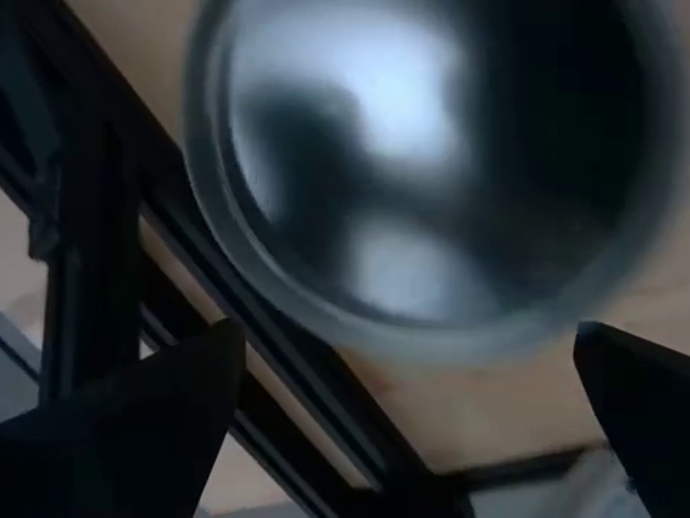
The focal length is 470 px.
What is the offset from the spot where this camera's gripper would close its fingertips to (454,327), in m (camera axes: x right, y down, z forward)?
(0.029, 0.008, 0.084)

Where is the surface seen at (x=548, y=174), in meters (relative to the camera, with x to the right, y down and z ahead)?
(0.067, -0.028, 0.149)

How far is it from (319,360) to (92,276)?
0.102m

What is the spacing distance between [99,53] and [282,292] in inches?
4.45

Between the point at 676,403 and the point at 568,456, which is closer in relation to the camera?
the point at 676,403

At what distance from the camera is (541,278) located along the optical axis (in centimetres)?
16.9

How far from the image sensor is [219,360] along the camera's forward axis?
92mm

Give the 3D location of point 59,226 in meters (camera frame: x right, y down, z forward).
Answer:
(-0.088, -0.010, 0.150)

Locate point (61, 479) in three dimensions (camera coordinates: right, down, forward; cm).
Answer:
(-3.2, 2.5, 5.4)

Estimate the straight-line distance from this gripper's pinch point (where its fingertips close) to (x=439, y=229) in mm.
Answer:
72

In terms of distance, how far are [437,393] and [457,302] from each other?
0.175 feet

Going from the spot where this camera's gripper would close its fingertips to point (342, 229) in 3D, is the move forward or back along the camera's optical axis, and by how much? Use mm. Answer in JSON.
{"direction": "forward", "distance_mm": 75}

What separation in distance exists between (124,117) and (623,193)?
0.178 metres

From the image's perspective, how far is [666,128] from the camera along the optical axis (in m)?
0.132

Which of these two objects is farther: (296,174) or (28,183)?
(28,183)

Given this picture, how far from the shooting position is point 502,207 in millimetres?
160

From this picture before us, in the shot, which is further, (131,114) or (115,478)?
(131,114)

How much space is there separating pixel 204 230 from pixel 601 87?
0.153m

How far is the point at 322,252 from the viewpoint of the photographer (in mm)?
192

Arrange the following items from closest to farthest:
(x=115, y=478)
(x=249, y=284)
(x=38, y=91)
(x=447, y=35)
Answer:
(x=115, y=478), (x=447, y=35), (x=38, y=91), (x=249, y=284)

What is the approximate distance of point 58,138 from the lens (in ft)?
0.525

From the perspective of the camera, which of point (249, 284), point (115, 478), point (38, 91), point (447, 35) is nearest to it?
point (115, 478)

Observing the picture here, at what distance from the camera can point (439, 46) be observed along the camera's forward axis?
141 mm

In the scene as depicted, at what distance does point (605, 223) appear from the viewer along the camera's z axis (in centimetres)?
15.1

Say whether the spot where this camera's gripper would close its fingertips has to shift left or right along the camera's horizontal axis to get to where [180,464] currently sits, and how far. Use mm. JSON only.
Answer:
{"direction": "left", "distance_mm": 45}

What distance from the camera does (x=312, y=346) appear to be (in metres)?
0.215

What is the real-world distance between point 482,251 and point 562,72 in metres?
0.065
